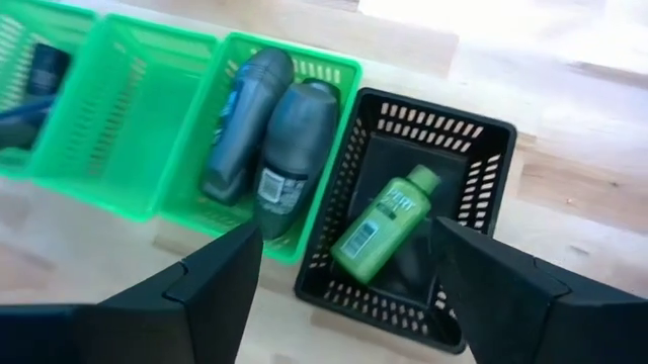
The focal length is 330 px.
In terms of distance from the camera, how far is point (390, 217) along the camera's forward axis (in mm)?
243

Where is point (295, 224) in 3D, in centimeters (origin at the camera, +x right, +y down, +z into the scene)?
(-2.1, 3.6, 26.1)

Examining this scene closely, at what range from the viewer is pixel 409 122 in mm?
254

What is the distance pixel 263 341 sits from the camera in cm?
26.4

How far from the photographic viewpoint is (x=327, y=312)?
26.2 centimetres

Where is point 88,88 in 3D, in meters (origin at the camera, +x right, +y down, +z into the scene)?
(-0.197, -0.076, 0.276)

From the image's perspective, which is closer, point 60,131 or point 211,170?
point 211,170

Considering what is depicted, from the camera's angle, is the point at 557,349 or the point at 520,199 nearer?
the point at 557,349

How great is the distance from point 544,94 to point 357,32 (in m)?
0.172

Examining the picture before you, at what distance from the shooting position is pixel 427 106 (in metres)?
0.229

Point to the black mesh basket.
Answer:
(461,142)

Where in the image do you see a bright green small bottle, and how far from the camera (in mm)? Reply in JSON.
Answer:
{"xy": [383, 224], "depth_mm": 242}

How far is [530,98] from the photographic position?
0.905 ft

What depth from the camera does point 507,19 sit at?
0.955ft

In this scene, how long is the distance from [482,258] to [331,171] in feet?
0.500

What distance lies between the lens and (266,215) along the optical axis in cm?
23.7

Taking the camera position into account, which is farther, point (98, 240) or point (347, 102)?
point (98, 240)

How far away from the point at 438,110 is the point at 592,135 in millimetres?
144

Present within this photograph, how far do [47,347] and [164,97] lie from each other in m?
0.319
